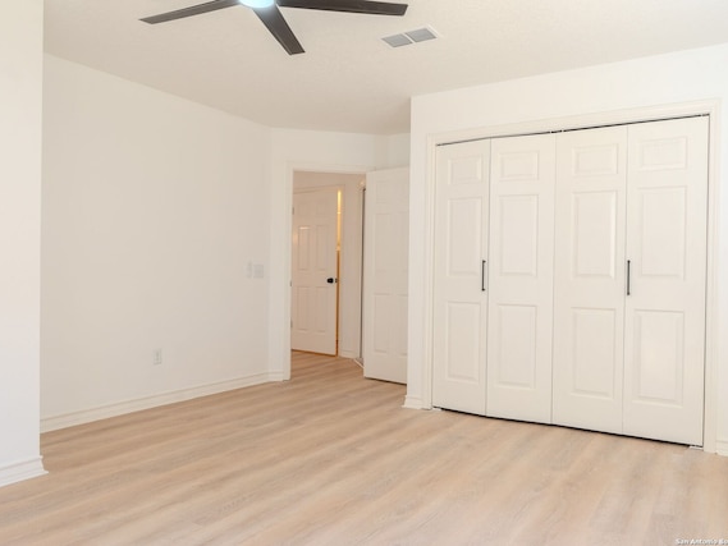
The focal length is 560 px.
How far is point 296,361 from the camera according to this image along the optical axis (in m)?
6.68

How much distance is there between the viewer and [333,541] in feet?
7.23

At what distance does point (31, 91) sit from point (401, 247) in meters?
3.36

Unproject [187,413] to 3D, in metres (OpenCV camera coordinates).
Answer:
(-1.32, 1.05, 4.24)

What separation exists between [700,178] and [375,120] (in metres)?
2.80

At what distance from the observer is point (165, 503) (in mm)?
2563

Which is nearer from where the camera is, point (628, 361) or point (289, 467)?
point (289, 467)

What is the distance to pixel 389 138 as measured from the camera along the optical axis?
227 inches

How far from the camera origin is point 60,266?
383cm

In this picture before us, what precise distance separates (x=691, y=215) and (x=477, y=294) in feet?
4.88

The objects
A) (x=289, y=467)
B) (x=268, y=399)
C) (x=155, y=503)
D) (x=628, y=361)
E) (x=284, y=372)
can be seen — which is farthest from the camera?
(x=284, y=372)

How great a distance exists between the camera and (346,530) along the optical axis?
90.7 inches

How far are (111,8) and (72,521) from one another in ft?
8.40

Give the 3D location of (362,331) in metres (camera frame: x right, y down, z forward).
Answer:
(-0.01, 0.71, 6.76)

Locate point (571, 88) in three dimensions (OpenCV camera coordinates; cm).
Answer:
(141, -125, 381)

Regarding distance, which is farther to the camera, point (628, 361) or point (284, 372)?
point (284, 372)

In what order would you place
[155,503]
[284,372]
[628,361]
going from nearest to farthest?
[155,503], [628,361], [284,372]

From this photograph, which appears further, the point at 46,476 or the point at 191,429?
the point at 191,429

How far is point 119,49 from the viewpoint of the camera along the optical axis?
11.9ft

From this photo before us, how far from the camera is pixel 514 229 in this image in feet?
13.3

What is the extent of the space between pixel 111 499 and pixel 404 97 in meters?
3.43

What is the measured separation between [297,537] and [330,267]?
4.97 meters

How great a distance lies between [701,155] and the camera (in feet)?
11.1
